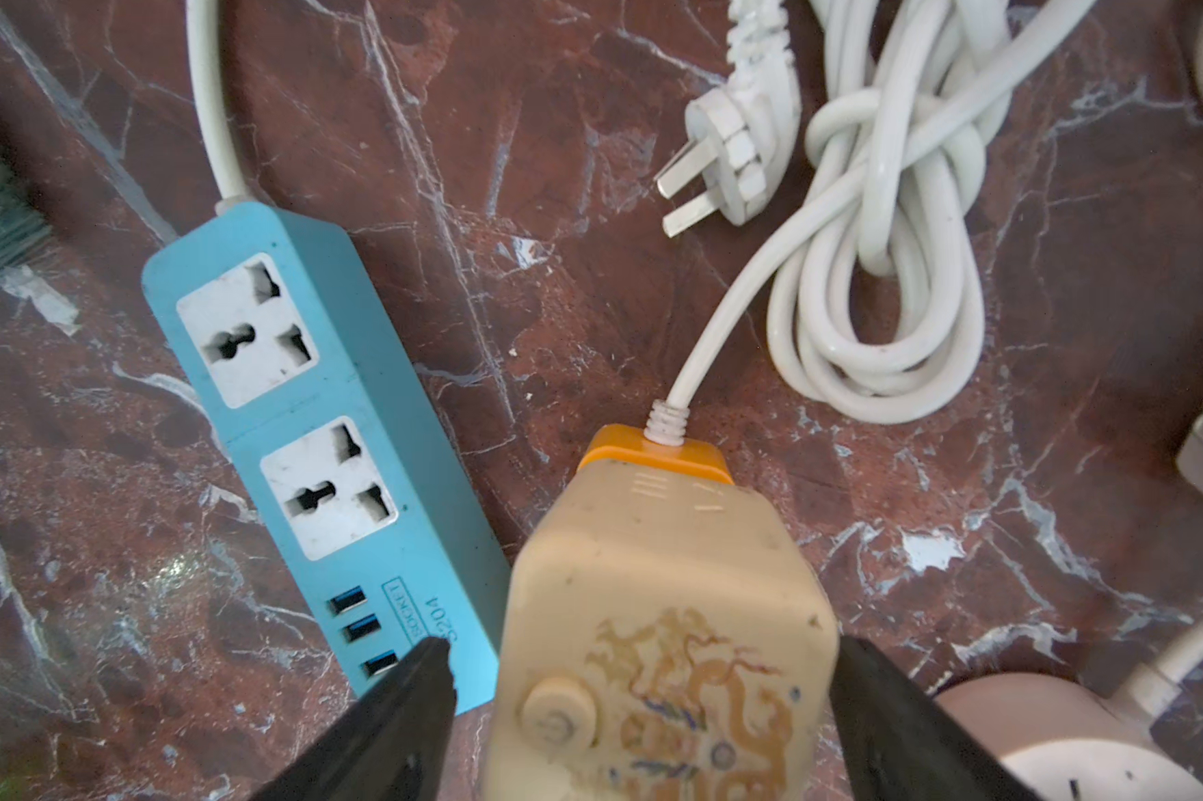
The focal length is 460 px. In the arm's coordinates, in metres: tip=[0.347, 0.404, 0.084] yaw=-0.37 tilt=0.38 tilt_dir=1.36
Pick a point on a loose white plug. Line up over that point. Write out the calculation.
Loose white plug: at (732, 152)
Where the gripper would land: (644, 657)
Offset right in the picture ≈ 0.020 m
Offset up in the picture ≈ 0.108 m
Picture right, in the arm's axes = (cos(yaw), sin(yaw)) = (cos(-0.37), sin(-0.37)) = (0.932, -0.362)
Picture up, in the arm's axes = (-sin(yaw), cos(yaw)) = (0.362, 0.932)
Move = offset right * picture right + offset up * picture up = 0.020 * (0.932, -0.362) + 0.108 * (0.362, 0.932) = (0.058, 0.093) m
Target = tip + move = (0.347, 0.404) + (0.058, 0.093) = (0.405, 0.497) m
Length of the move = sqrt(0.058^2 + 0.093^2) = 0.110 m
Lined up before moving (within 0.02 m)? 0.110 >= 0.02, so no
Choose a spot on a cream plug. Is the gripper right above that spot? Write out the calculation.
Cream plug: at (660, 642)
Where the gripper would land: (644, 657)
Offset right in the picture ≈ 0.004 m
Offset up in the picture ≈ 0.014 m
Picture right, in the arm's axes = (cos(yaw), sin(yaw)) = (cos(-0.37), sin(-0.37)) = (0.932, -0.362)
Picture up, in the arm's axes = (-sin(yaw), cos(yaw)) = (0.362, 0.932)
Move = offset right * picture right + offset up * picture up = 0.004 * (0.932, -0.362) + 0.014 * (0.362, 0.932) = (0.009, 0.012) m
Target = tip + move = (0.347, 0.404) + (0.009, 0.012) = (0.356, 0.416) m
Length of the move = sqrt(0.009^2 + 0.012^2) = 0.015 m
Lined up (within 0.02 m)? 0.015 < 0.02, so yes
